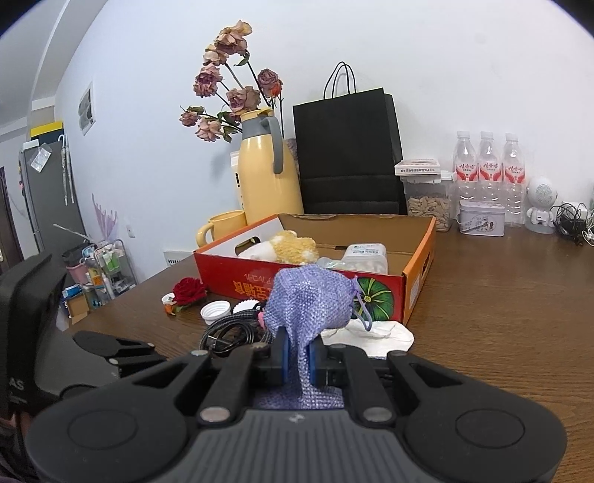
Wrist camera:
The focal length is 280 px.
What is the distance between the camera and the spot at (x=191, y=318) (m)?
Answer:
Depth: 0.377 m.
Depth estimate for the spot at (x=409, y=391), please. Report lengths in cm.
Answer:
Somewhere near 6.5 cm.
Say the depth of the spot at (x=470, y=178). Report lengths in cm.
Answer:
I'd estimate 52.8 cm.
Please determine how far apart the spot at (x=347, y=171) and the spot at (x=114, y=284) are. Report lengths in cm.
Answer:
Roughly 179.8 cm in a straight line.
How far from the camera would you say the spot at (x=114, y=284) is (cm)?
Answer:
About 166.7 cm.
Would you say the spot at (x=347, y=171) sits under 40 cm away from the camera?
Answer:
No.
